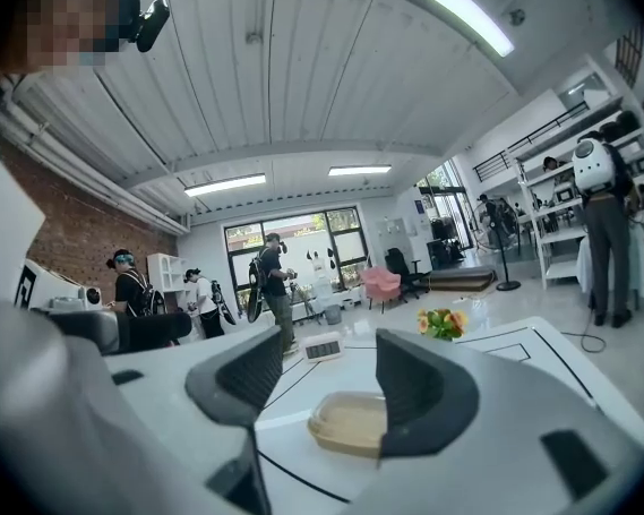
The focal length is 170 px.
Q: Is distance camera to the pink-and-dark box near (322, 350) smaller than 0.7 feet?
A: No
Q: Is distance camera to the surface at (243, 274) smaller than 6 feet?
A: No
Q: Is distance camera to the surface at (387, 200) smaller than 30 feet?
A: Yes
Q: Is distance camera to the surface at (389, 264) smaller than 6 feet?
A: No
